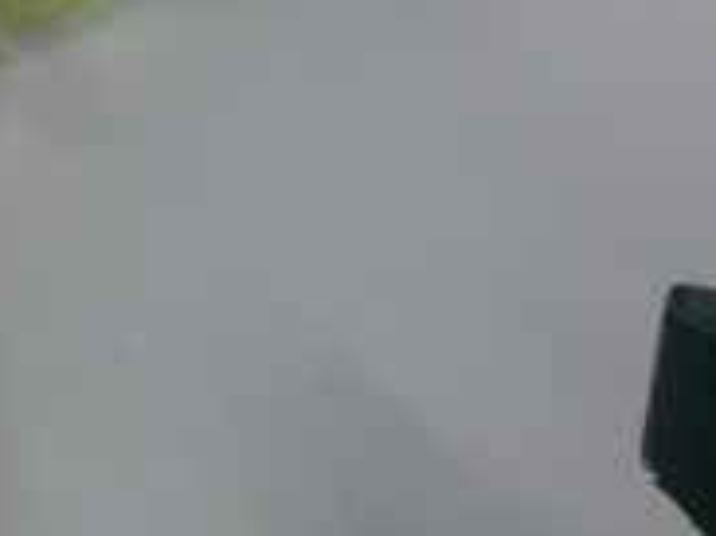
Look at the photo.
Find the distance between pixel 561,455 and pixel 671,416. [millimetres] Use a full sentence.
As the crow flies, pixel 561,455 to pixel 671,416 is 86 millimetres.

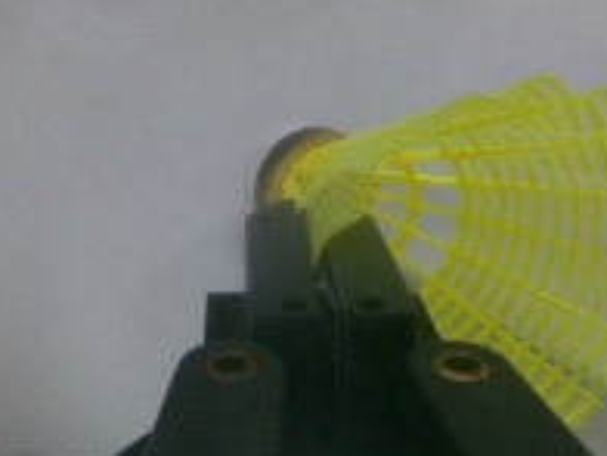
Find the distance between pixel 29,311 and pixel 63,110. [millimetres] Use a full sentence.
As the crow flies, pixel 29,311 to pixel 63,110 is 75 millimetres.

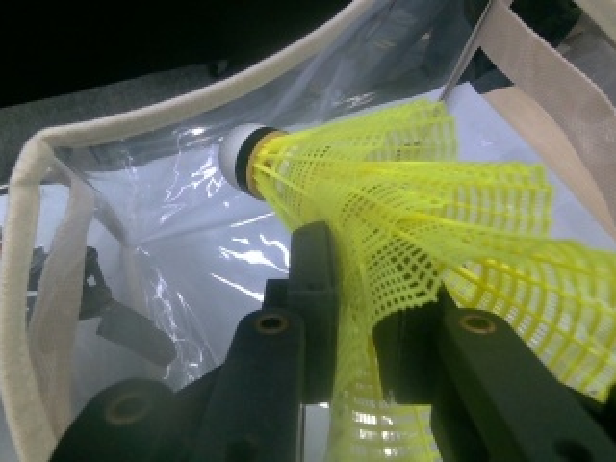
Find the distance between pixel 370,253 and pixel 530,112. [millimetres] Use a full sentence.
As the crow flies, pixel 370,253 to pixel 530,112 is 462 millimetres.

